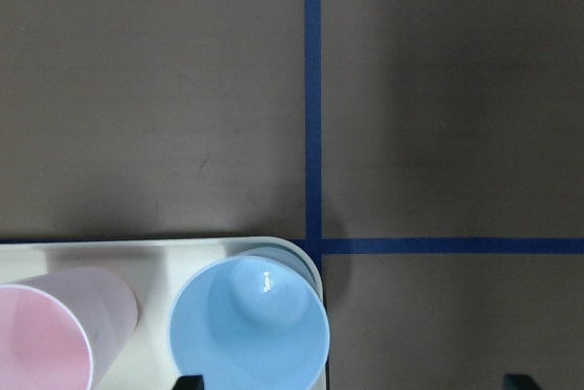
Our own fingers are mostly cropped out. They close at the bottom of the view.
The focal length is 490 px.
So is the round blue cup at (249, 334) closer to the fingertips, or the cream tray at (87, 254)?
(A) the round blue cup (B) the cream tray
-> A
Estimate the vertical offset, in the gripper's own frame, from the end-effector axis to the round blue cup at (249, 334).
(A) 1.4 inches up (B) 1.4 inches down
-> B
